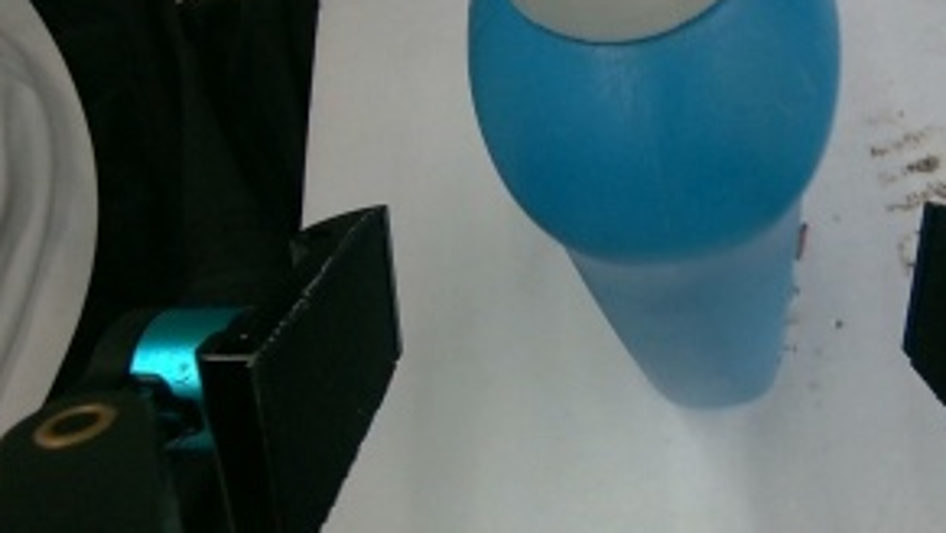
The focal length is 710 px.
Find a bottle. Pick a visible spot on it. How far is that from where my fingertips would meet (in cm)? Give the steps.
Where the fingertips would meet: pixel (633, 245), depth ≈ 11.2 cm
Bottle: pixel (651, 11), depth ≈ 7.4 cm
Ahead = object depth − fingertip depth = 7.4 − 11.2 = -3.8 cm
Right of the fingertips ≈ -0.1 cm
Down from the fingertips ≈ -2.7 cm
Distance = √(ahead² + right² + down²) = √((-3.8)² + (-0.1)² + (-2.7)²) = 4.7 cm
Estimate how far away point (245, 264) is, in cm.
28.1
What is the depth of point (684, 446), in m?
0.23
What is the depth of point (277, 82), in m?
0.33
